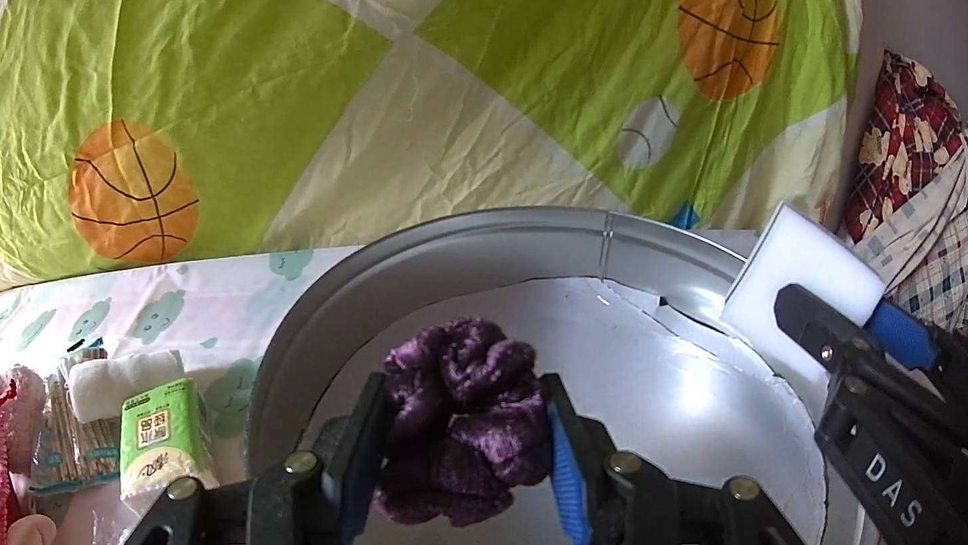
- If you push the white roll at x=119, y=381 toward the centre of the photo, on which side of it are you, left or right?
- Left
- Moving straight at a fixed speed, which of the purple fluffy scrunchie or the white roll would take the camera more seconds to touch?
- The white roll
- After a quarter turn to the left, which edge would the white roll be closer to, the top or bottom?
- Bottom
